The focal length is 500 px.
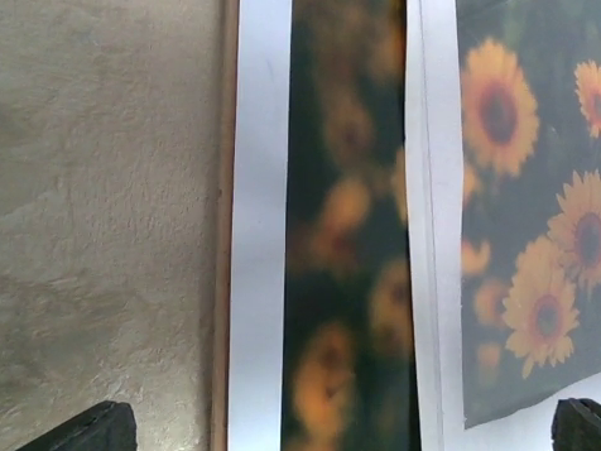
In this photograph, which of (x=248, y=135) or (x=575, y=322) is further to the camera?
(x=575, y=322)

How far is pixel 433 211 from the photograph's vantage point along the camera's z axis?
0.574 ft

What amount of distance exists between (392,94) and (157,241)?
0.299 ft

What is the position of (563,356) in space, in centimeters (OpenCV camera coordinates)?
(12.4, 6.2, 21.9)

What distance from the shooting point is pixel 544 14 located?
22.1 centimetres

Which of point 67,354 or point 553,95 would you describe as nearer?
point 67,354

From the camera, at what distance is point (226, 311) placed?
134 millimetres

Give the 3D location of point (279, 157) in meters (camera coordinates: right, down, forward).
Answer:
(-0.006, -0.019, 0.141)

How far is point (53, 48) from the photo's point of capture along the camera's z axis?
0.117 meters

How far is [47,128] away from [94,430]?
0.068 meters

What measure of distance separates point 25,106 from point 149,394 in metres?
0.072

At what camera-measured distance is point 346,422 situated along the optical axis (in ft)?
0.490

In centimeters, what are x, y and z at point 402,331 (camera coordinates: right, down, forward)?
(3.5, 3.6, 16.4)

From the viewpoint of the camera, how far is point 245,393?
0.131m

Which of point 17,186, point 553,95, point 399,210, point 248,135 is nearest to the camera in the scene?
point 17,186

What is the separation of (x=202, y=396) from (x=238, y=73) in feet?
0.283

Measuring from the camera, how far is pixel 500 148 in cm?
19.9

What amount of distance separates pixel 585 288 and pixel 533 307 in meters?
0.047

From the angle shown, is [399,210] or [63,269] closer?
[63,269]

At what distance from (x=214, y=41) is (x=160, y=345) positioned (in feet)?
0.268

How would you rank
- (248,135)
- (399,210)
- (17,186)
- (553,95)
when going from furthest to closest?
1. (553,95)
2. (399,210)
3. (248,135)
4. (17,186)

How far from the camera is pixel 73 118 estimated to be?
0.388 ft

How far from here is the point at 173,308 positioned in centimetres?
12.8
